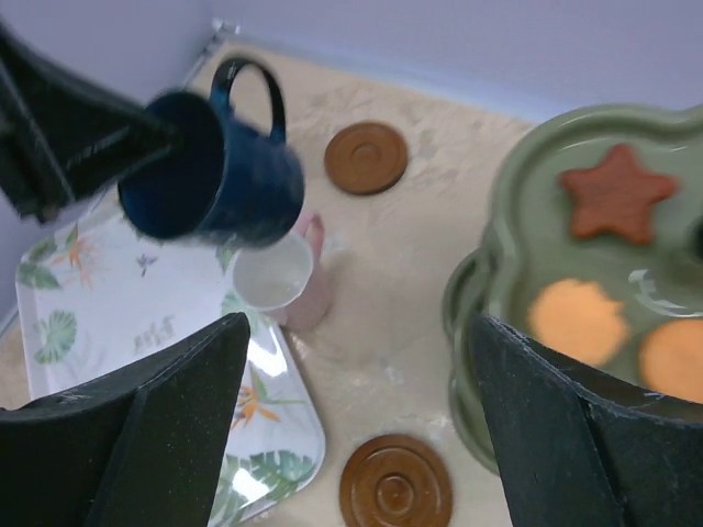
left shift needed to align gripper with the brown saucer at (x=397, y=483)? No.
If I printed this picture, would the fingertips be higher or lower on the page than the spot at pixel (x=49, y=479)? Higher.
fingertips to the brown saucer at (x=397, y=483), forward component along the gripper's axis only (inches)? 1
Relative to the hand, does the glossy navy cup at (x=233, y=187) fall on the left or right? left
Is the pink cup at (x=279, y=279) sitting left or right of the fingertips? left
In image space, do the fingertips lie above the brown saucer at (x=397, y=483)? Yes.
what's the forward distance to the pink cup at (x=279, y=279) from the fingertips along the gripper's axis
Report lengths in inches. 8
